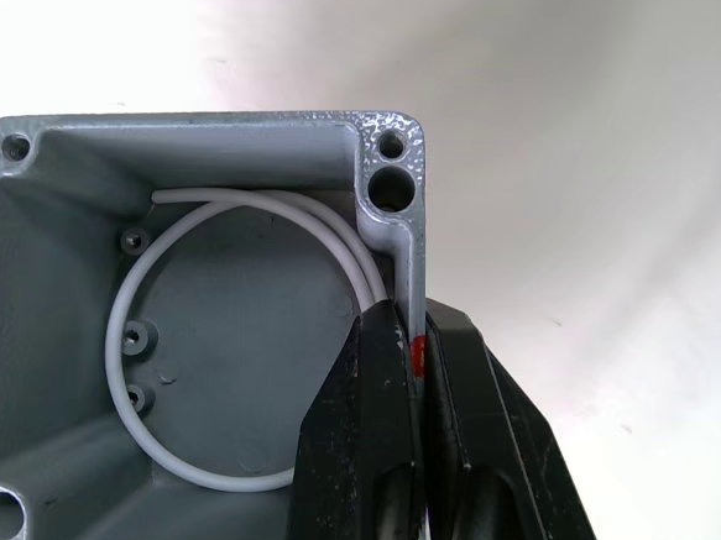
Does the point at (401, 183) or the point at (241, 383) sit farther from the camera?
(A) the point at (401, 183)
(B) the point at (241, 383)

B

Can you tell how far the point at (503, 421) is from the camera?
(A) 63 mm
(B) 105 mm
(C) 22 mm
(D) 37 mm

A

Please tell me the depth of the point at (309, 147) as seen from the camera.
(A) 173 mm
(B) 81 mm
(C) 783 mm
(D) 368 mm

B

